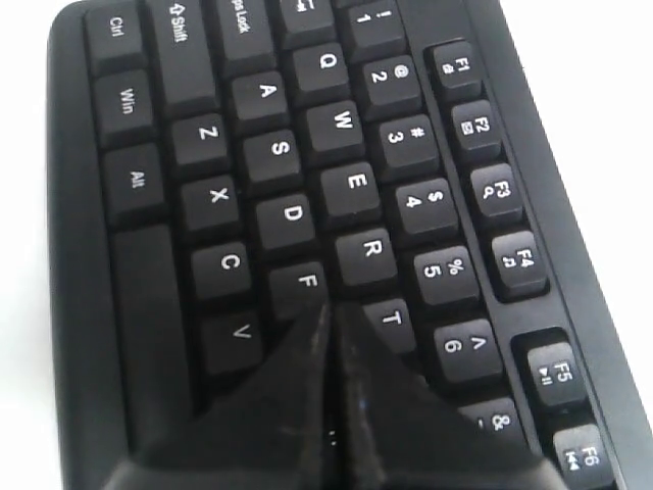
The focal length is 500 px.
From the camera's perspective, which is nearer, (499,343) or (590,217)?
(499,343)

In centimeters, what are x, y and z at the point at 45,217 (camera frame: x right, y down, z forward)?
(-8.7, -0.2, 15.8)

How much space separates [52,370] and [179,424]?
0.159ft

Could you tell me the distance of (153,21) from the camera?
0.155 m

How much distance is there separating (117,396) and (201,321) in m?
0.028

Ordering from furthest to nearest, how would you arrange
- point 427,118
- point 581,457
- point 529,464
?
point 427,118 → point 581,457 → point 529,464

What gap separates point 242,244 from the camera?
0.135m

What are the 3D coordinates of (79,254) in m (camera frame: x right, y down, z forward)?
(-0.068, 0.008, 0.140)

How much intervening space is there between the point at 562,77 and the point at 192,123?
0.394ft

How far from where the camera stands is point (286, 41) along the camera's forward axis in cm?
15.1

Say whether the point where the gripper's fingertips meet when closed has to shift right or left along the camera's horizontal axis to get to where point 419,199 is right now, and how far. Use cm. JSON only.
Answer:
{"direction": "right", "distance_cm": 2.4}

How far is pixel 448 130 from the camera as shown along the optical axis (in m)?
0.143

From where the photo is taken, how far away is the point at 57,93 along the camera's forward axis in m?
0.154

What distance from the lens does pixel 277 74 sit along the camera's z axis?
0.484 ft

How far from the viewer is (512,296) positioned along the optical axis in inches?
5.21

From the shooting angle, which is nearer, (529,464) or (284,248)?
(529,464)

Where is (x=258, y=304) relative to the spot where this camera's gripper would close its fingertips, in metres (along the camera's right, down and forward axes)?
(-0.019, -0.013, 0.012)

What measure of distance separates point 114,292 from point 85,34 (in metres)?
0.083

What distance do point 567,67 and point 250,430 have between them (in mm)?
159

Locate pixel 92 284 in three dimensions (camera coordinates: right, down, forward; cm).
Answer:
(-6.3, 1.6, 13.8)

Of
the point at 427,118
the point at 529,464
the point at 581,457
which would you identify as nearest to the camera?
the point at 529,464

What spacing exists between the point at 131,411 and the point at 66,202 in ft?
0.201

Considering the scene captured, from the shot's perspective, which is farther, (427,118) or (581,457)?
(427,118)

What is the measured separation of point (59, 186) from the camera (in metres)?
0.147

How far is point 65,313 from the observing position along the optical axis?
137mm

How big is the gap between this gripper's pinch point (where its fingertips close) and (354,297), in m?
0.020

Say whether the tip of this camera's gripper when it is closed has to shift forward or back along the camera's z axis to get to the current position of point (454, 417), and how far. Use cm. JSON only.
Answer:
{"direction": "back", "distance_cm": 5.1}
